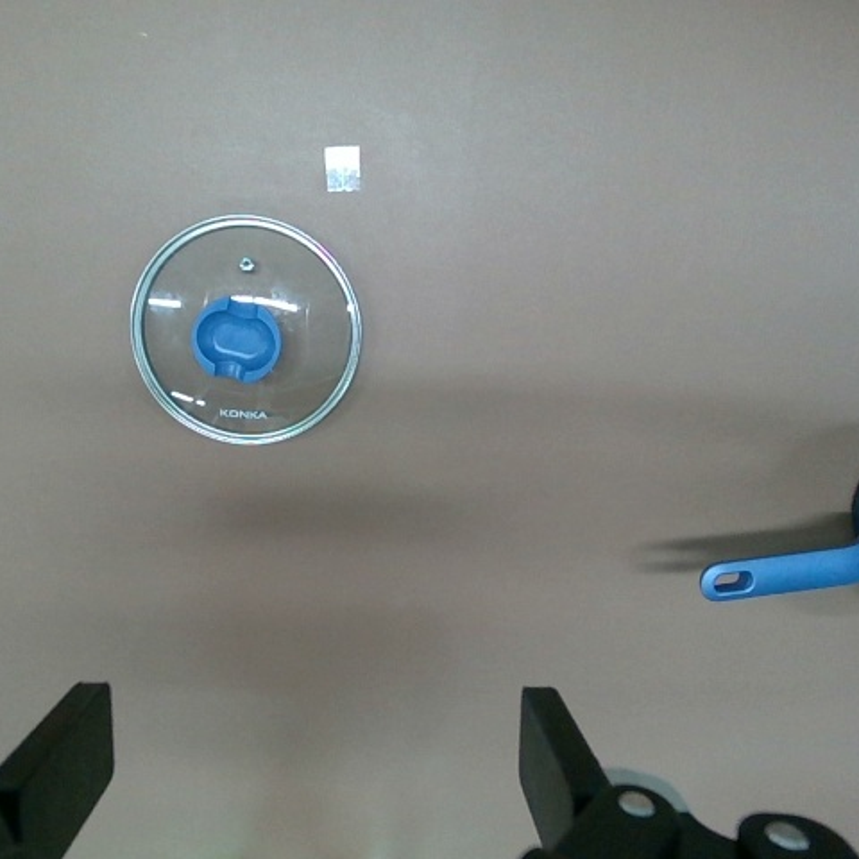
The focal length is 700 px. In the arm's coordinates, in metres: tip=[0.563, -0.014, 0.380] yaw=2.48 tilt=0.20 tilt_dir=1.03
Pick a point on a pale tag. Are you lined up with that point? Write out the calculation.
Pale tag: pixel (346, 170)
Spot straight below the gripper: (337, 375)
Gap right in the image: about 0.010 m
Gap up in the image: about 0.148 m
Image right, in the arm's axes = (cos(yaw), sin(yaw)) = (cos(2.48), sin(2.48)) = (-0.789, 0.614)
Image up, in the arm's axes = (-sin(yaw), cos(yaw)) = (-0.614, -0.789)
Move = gap right * image right + gap up * image up = 0.010 * (-0.789, 0.614) + 0.148 * (-0.614, -0.789) = (-0.099, -0.111) m
Target = tip + move = (0.563, -0.014) + (-0.099, -0.111) = (0.464, -0.125) m
Distance to move = sqrt((-0.099)^2 + (-0.111)^2) = 0.149 m
Lined up (within 0.02 m)? 0.149 >= 0.02, so no
